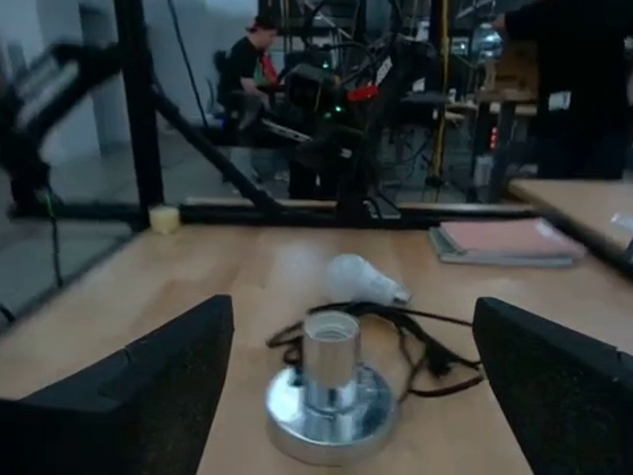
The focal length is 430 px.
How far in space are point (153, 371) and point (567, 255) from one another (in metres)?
0.671

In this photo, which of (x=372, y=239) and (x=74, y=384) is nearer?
(x=74, y=384)

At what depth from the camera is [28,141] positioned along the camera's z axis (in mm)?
768

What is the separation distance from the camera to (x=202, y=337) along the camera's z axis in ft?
0.277

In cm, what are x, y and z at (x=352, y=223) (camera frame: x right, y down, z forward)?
(6.5, -2.5, 77.5)

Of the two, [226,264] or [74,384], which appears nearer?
[74,384]

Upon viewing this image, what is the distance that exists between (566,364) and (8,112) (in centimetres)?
93.5

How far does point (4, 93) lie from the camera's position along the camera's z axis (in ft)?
2.456

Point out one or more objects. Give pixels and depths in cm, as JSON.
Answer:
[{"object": "socket", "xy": [331, 383], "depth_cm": 30.5}]

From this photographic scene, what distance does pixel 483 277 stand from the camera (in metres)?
0.576

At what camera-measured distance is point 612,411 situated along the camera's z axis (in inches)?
2.48

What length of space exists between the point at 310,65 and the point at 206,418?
0.569m

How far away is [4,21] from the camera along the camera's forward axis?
11.944 feet

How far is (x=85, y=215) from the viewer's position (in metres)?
0.818

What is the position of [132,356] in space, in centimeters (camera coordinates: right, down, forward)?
(-3.1, 2.0, 7.2)

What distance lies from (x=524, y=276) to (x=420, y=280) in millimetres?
145

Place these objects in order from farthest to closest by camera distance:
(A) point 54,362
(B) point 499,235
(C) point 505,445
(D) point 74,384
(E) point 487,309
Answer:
(B) point 499,235, (A) point 54,362, (C) point 505,445, (E) point 487,309, (D) point 74,384

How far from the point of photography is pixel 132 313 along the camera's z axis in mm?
476
